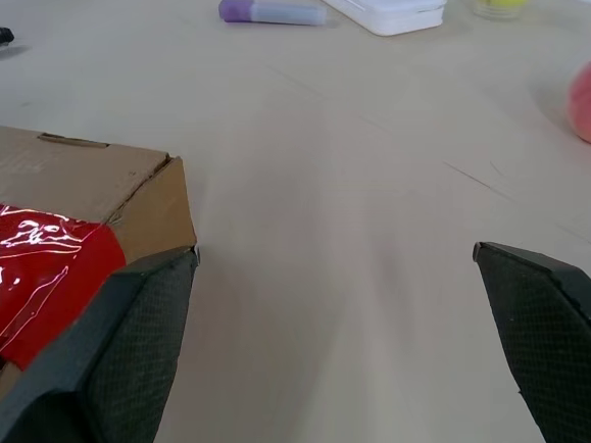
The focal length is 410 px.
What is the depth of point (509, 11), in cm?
43.9
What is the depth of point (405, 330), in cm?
16.9
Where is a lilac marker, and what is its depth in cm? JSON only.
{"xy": [235, 10], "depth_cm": 40.6}
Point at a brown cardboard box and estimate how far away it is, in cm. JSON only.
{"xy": [126, 188], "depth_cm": 15.0}
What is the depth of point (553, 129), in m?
0.278
